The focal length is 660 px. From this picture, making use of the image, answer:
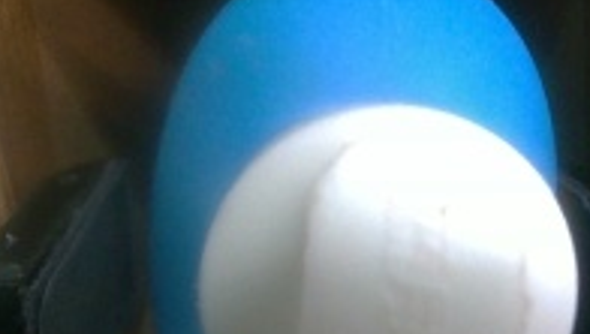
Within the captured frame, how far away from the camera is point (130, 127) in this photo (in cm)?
15.7

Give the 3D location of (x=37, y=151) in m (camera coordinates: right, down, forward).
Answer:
(-0.036, -0.002, 0.090)

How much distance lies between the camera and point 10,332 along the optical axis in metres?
0.063

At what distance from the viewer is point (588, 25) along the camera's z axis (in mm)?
103

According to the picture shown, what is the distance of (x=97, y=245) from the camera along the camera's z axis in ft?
0.264

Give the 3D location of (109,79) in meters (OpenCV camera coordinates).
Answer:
(-0.042, -0.019, 0.144)

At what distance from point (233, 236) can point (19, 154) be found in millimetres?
46

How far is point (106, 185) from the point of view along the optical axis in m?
0.086

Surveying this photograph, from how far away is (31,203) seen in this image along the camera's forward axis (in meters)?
0.082

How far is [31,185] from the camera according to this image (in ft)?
0.285

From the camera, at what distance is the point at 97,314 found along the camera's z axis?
0.080 metres

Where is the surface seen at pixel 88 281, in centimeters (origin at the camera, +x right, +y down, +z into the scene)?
(-2.5, 1.4, 7.7)

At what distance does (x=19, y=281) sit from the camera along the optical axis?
63 millimetres

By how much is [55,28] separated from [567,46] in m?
0.088
